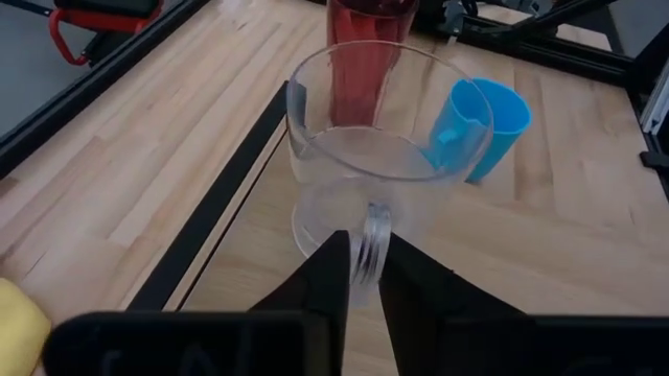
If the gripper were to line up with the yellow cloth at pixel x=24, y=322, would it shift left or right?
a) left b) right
a)

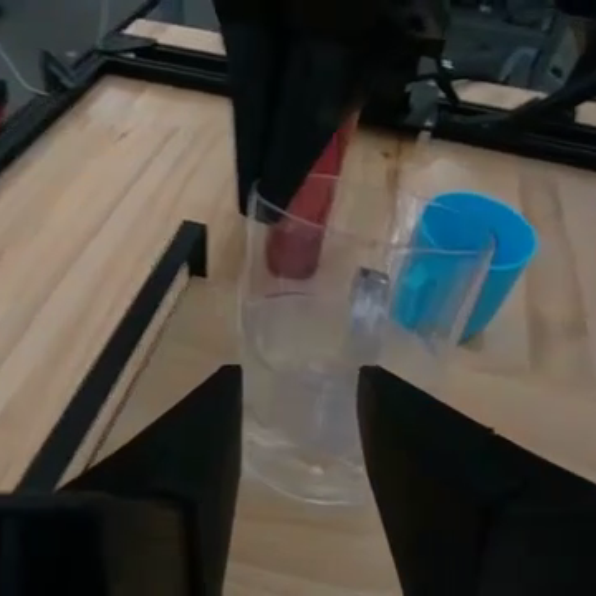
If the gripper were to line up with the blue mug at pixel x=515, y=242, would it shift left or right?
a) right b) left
a)

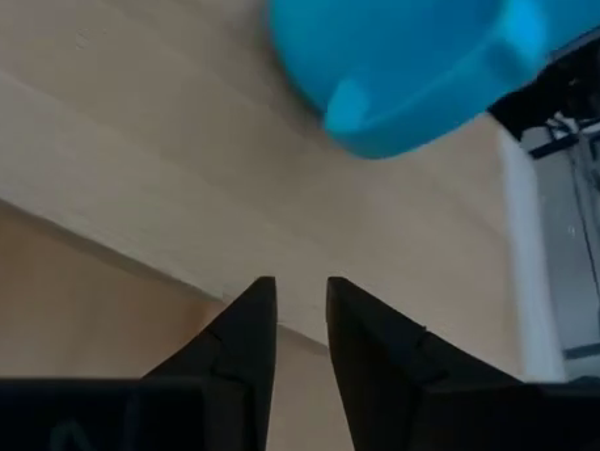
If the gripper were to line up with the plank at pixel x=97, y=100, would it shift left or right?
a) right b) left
b)

